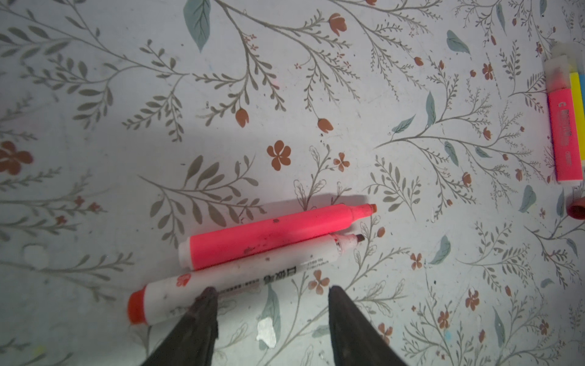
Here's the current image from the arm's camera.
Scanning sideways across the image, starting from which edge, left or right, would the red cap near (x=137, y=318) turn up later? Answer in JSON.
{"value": "right"}
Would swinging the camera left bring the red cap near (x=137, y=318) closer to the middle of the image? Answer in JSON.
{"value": "yes"}
